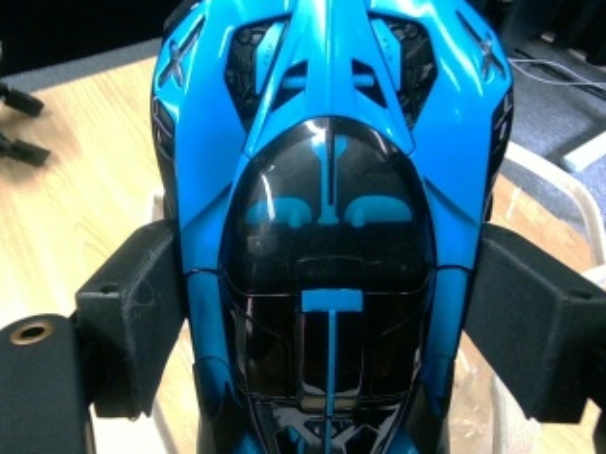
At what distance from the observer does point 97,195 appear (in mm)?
456

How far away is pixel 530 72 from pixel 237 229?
2.225 meters

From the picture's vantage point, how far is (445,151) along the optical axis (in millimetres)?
81

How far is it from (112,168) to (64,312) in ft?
0.609

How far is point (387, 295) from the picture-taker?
0.082 m

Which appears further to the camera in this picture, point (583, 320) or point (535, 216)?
point (535, 216)

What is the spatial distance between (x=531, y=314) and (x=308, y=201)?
0.146ft

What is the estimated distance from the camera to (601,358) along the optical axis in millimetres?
69

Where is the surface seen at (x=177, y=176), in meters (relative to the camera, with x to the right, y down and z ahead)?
(-0.025, -0.010, 0.081)

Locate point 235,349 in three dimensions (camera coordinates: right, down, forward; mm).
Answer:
(-14, 26, 86)

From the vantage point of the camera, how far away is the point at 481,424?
0.359 m

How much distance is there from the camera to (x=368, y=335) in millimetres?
84

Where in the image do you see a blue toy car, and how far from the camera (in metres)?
[331,189], 0.078 metres

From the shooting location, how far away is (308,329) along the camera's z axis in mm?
83

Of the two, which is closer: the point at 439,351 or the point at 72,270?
the point at 439,351

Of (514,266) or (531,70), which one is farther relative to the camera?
(531,70)

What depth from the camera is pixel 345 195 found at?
0.258ft

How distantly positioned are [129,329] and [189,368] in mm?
316
